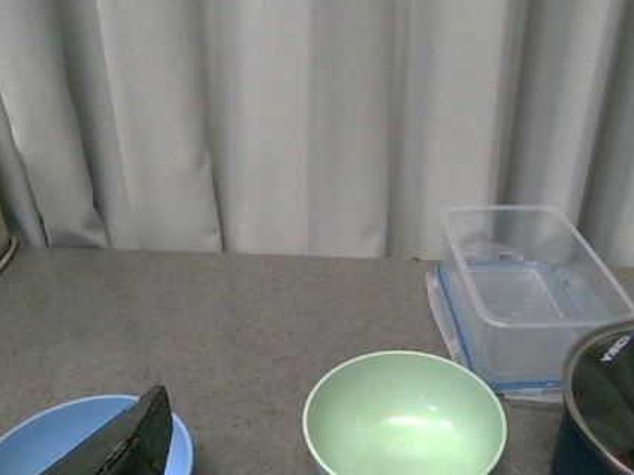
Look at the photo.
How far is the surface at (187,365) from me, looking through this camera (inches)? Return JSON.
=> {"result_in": 21.3}
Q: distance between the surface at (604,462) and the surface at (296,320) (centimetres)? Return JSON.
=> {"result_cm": 33.7}
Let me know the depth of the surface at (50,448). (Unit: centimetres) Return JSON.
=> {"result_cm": 40.8}
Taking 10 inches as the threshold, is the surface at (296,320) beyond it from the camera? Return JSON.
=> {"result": true}
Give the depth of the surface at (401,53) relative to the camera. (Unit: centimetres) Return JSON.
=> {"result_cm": 60.3}
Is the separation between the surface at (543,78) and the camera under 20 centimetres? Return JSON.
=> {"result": false}
